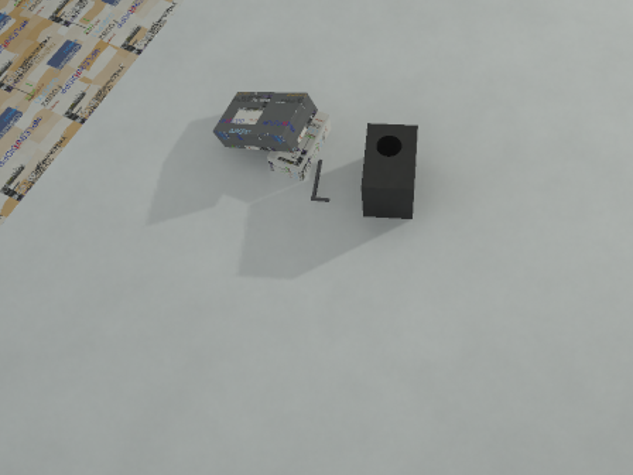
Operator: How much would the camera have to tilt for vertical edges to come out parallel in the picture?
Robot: 62 degrees
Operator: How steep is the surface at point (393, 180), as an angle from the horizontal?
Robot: 0 degrees
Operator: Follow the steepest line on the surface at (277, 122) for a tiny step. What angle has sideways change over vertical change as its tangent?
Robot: 67 degrees
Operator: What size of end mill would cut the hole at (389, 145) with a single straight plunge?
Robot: 0.02 m
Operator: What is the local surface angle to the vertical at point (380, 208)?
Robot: 0 degrees
